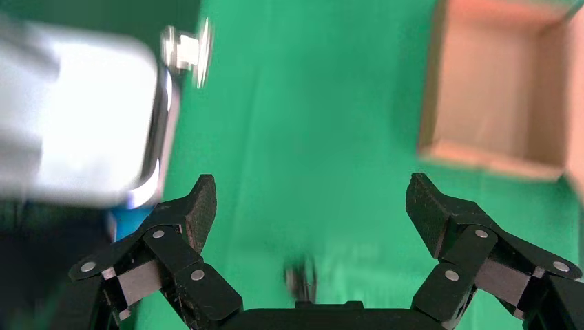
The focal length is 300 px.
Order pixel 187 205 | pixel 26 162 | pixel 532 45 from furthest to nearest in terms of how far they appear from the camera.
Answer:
pixel 532 45, pixel 26 162, pixel 187 205

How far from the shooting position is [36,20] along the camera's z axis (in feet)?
1.353

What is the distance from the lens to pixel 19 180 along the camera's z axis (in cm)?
37.0

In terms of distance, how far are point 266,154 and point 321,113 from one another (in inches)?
3.85

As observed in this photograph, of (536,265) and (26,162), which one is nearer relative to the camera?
(536,265)

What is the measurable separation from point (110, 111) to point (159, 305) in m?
0.259

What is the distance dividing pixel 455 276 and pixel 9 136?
498 millimetres

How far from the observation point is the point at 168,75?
0.405 meters

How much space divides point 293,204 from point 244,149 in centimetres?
10.0

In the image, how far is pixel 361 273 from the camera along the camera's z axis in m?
0.412

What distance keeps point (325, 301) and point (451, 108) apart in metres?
0.330

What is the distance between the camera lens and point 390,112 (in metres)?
0.437

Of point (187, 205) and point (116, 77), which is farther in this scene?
point (116, 77)

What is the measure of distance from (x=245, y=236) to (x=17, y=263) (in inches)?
11.09

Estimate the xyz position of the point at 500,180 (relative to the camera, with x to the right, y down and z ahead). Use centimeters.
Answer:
(30.2, 1.8, 43.6)

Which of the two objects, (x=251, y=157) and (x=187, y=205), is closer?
(x=187, y=205)

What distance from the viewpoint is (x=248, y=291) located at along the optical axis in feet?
1.307

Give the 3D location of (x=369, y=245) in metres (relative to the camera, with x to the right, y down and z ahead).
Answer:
(0.105, 0.108, 0.416)

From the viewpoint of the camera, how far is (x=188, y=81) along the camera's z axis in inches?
16.47

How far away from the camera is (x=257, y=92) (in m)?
0.424

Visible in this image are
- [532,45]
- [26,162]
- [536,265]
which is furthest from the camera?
[532,45]

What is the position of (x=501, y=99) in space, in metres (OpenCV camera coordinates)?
(0.312, -0.104, 0.448)

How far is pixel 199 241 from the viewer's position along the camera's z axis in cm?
11.9
